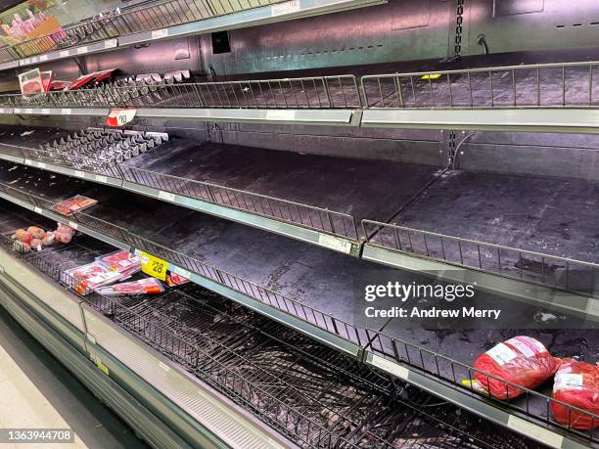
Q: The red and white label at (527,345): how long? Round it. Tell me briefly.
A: Around 10 centimetres long.
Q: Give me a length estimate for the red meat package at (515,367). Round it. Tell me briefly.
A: Somewhere around 22 centimetres.
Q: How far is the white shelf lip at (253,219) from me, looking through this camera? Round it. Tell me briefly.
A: It's roughly 220 centimetres from the lens.
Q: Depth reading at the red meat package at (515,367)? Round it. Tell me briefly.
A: 153 centimetres from the camera.
